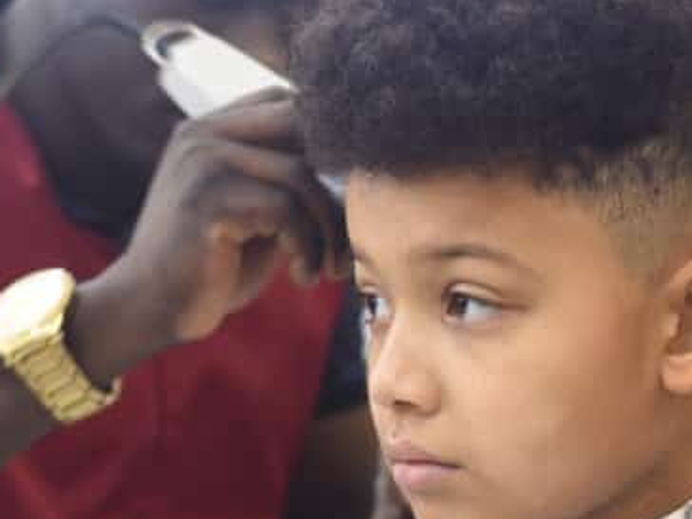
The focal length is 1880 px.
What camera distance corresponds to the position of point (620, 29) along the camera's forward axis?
97 centimetres

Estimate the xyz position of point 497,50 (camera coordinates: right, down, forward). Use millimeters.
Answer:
(78, -108, 966)

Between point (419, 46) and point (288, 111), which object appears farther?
point (288, 111)

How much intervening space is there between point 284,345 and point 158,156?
0.20 meters

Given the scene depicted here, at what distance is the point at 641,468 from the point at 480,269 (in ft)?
0.55

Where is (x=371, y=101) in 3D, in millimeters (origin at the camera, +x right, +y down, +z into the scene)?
(14, -84, 1005)

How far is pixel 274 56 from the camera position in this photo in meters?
1.30

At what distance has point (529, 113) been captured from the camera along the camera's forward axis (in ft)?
3.15

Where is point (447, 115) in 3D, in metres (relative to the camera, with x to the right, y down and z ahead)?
(0.05, -0.07, 0.97)

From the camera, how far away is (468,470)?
1.01 metres

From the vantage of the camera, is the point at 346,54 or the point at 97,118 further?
the point at 97,118

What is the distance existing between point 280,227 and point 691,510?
0.30 metres

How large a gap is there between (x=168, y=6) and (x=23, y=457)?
0.35 meters

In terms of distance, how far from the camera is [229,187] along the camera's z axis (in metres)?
1.15

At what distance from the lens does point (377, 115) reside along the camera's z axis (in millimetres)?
1000

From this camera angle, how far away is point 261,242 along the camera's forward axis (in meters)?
1.20

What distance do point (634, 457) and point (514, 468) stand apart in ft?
0.26

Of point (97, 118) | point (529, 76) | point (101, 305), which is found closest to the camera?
point (529, 76)

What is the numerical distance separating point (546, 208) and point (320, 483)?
2.12ft

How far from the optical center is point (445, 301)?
101cm

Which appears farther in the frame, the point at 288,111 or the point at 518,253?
the point at 288,111

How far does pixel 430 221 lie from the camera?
3.26 feet

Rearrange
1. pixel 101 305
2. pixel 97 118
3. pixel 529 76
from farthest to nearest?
pixel 97 118 → pixel 101 305 → pixel 529 76
